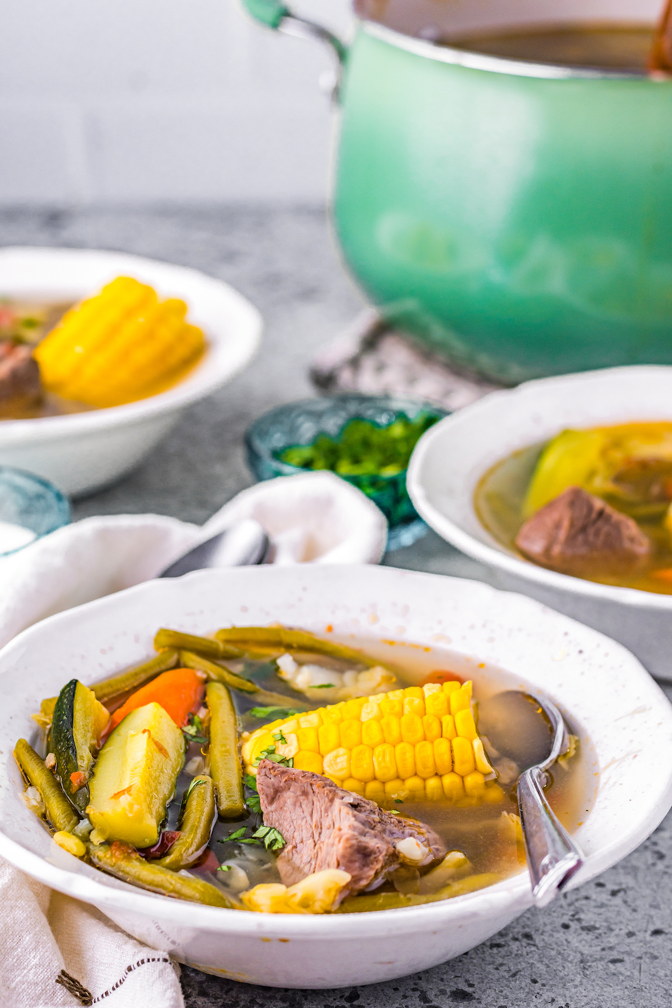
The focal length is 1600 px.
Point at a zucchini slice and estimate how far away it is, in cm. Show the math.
Pixel: (136, 776)
Opposite edges: (117, 839), (158, 705)
Size in pixels = sqrt((158 - 117)^2 + (839 - 705)^2) = 140 px
Actual size ≈ 4.5 cm
Depth = focal length * actual size / size in pixels = 1600 * 4.5 / 140 = 51.4 cm
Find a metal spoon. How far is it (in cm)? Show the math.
Pixel: (537, 754)
Opposite edges: (513, 690), (557, 893)
Size in pixels = sqrt((557 - 513)^2 + (893 - 690)^2) = 208 px
Actual size ≈ 7.0 cm
Depth = focal length * actual size / size in pixels = 1600 * 7.0 / 208 = 53.8 cm
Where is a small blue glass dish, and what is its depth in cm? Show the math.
Pixel: (331, 424)
Opposite edges: (263, 414), (426, 527)
Size in pixels = sqrt((426 - 263)^2 + (527 - 414)^2) = 198 px
Actual size ≈ 9.8 cm
Depth = focal length * actual size / size in pixels = 1600 * 9.8 / 198 = 79.2 cm
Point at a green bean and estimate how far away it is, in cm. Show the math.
Pixel: (289, 643)
Opposite edges: (217, 631), (380, 663)
Size in pixels = sqrt((380 - 217)^2 + (663 - 631)^2) = 166 px
Actual size ≈ 6.1 cm
Depth = focal length * actual size / size in pixels = 1600 * 6.1 / 166 = 58.8 cm
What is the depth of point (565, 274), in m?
0.778
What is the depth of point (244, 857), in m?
0.500
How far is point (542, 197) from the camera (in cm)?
76.8
